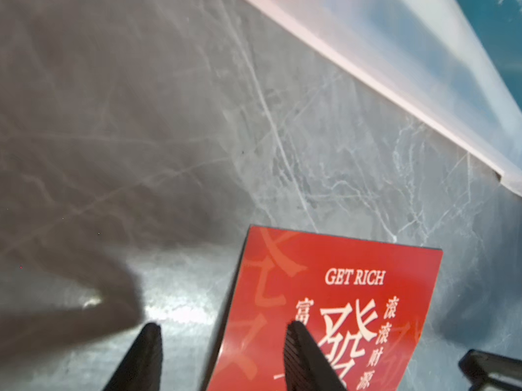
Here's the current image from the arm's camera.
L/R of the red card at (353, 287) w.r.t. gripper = right
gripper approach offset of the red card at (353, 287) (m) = 0.048
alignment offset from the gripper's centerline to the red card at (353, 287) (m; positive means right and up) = 0.059, -0.034
